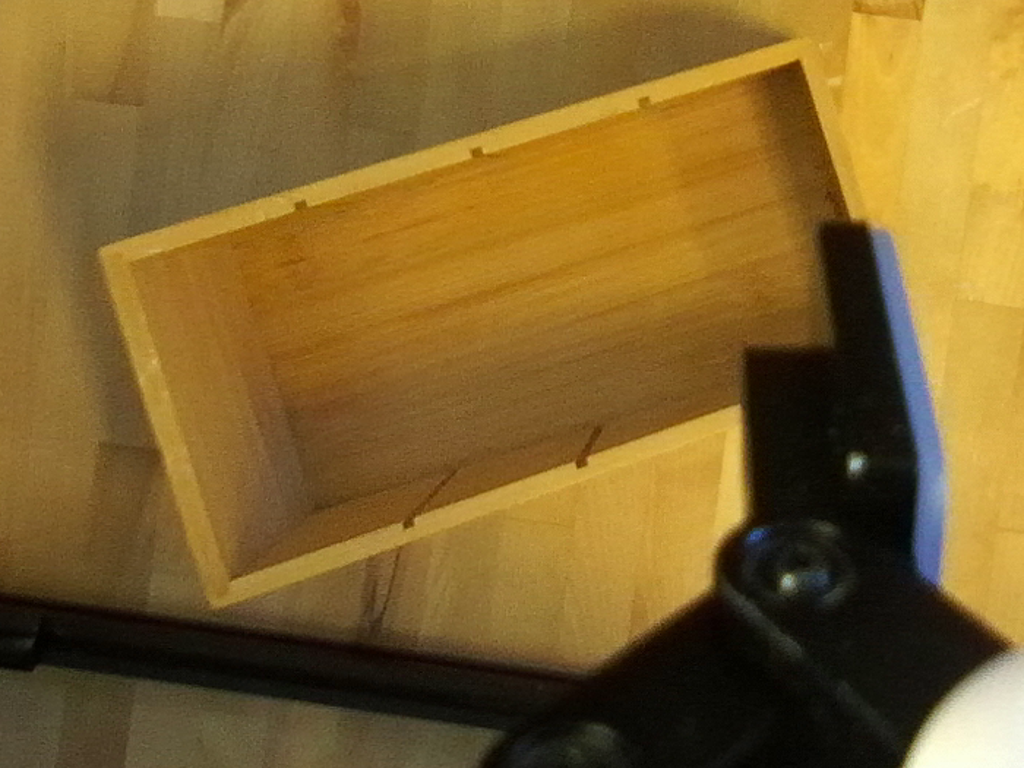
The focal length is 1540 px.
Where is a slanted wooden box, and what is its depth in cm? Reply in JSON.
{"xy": [442, 328], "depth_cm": 61.4}
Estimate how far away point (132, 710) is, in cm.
62.4
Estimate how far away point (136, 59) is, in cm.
62.7
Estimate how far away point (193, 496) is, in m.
0.505
